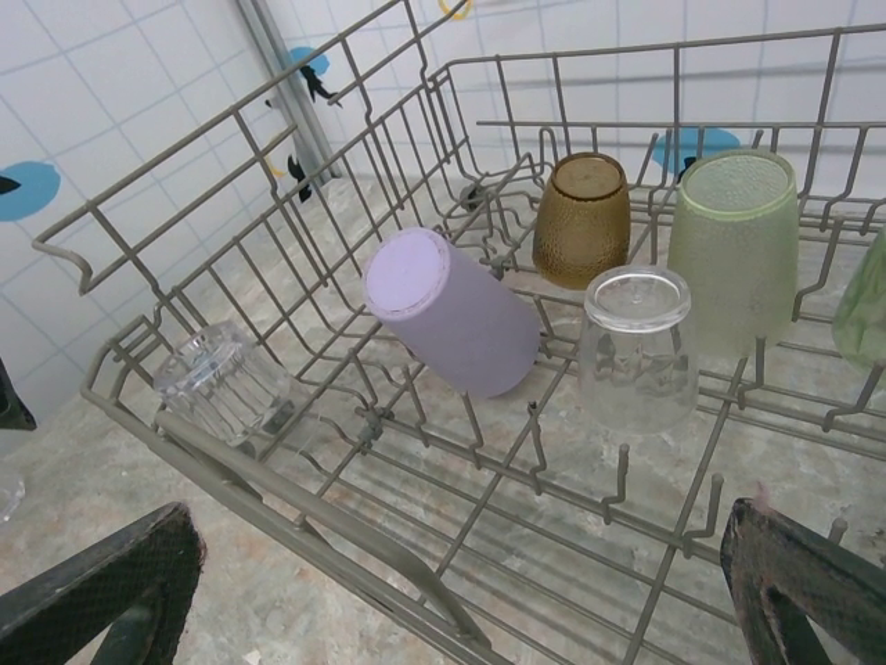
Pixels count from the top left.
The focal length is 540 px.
After a quarter turn clockwise, is the tilted lavender cup at column 457, row 326 below or above the green cup at column 731, row 250? above
Going straight to the amber cup at column 584, row 219 from the green cup at column 731, row 250, does the wrist move toward the image's left or right side? left
Which way should the camera pan to bring the amber cup at column 584, row 219 to the middle of the frame: right or left? right
If this photo were flipped upside down, would the amber cup at column 584, row 219 appear above the tilted lavender cup at column 457, row 326? no
